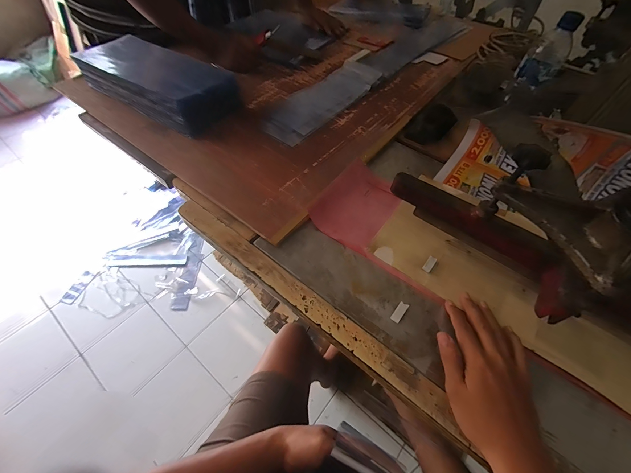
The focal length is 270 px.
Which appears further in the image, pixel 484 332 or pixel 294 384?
pixel 294 384

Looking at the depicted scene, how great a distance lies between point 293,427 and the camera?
0.403m

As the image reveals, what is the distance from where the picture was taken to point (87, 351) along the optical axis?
1187 mm

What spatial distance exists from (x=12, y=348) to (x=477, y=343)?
1858mm

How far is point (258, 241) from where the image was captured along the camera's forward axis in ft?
1.437

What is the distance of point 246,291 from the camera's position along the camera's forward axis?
1.345 metres

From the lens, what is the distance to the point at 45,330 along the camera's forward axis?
1.291m

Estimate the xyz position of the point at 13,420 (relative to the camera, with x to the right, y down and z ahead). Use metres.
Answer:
(-1.120, 0.684, 1.005)

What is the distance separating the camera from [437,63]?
2.674ft

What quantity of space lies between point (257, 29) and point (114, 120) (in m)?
0.699

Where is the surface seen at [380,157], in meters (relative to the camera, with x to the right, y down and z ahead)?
(0.138, -0.165, 0.568)

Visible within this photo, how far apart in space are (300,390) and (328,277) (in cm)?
36.7

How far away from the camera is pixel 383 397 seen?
1088 mm

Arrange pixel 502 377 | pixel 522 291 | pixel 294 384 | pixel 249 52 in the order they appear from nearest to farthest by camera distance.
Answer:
pixel 502 377 < pixel 522 291 < pixel 294 384 < pixel 249 52

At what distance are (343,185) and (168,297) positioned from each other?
117.4cm

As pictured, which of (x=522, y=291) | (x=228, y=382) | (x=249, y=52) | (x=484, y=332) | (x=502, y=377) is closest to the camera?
(x=502, y=377)

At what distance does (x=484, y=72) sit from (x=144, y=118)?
2.674 feet

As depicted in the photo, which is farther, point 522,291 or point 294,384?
point 294,384

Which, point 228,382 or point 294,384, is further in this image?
point 228,382

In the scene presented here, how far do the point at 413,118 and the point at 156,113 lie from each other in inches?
22.78

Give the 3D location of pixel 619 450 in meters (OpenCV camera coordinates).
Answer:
(0.339, 0.239, 0.301)

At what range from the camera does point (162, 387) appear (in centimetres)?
113.2

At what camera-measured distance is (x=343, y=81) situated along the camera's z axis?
0.699m
